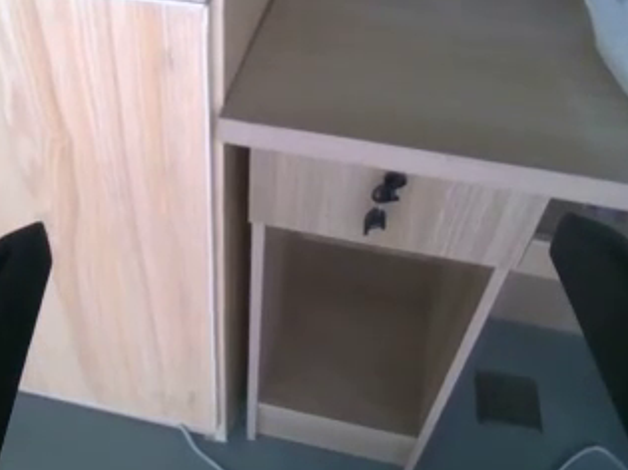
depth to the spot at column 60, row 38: 57 cm
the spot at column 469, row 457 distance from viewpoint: 112 cm
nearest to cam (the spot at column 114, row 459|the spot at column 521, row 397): the spot at column 114, row 459
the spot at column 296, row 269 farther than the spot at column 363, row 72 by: 51 cm
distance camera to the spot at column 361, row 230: 70 cm
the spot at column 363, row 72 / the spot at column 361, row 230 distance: 16 cm
